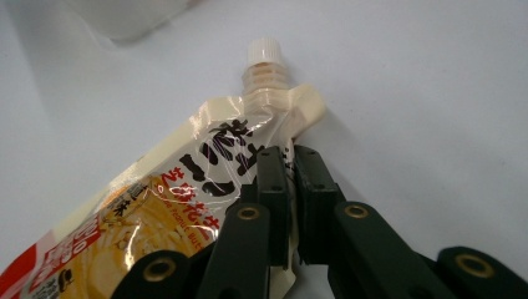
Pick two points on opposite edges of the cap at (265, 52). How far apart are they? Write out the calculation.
Real span ≈ 1.4 cm
Edge pixels: (248, 52), (280, 52)
Apparent span = 280 − 248 = 32 px
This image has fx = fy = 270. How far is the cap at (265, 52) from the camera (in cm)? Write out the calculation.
Distance = focal length × real span / apparent span = 270 × 1.4 / 32 = 11.8 cm
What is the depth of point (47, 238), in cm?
12.2
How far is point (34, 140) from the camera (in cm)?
15.5
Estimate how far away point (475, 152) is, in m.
0.111
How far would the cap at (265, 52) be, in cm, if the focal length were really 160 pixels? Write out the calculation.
Distance = focal length × real span / apparent span = 160 × 1.4 / 32 = 7.0 cm
